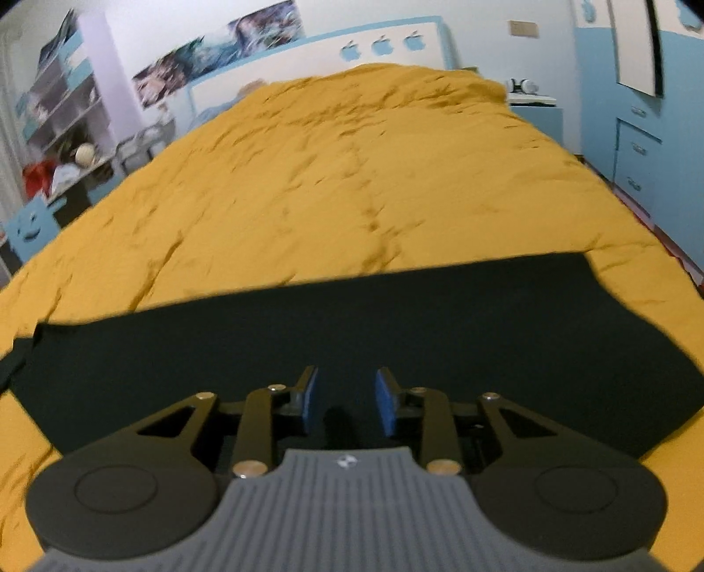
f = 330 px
(1) The surface at (x=474, y=70) or the surface at (x=158, y=121), which one's closer?
Solution: The surface at (x=474, y=70).
(2) The surface at (x=529, y=46) is it farther from camera than the surface at (x=591, y=415)? Answer yes or no.
Solution: Yes.
(3) Looking at this photo, what's the depth of the surface at (x=432, y=64)? Roughly is fine.
Solution: 1.3 m.
(4) What's the 3D distance the surface at (x=277, y=77) to the surface at (x=158, y=121)? Roughly is fine.
Solution: 1.0 m.
(5) i need the depth for the surface at (x=277, y=77)
Roughly is fine.
Solution: 1.5 m.
(6) Please tell me the depth of the surface at (x=198, y=263) as seen from the camera. Roughly is fine.
Solution: 0.4 m.
